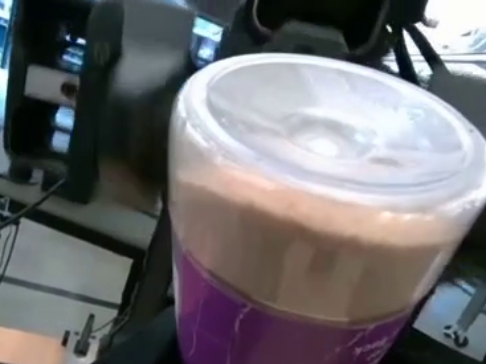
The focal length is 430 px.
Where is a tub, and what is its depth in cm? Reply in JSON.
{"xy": [317, 252], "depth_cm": 5.5}
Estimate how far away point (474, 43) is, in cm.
395.4
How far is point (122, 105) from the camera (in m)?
0.118
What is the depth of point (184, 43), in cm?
11.8
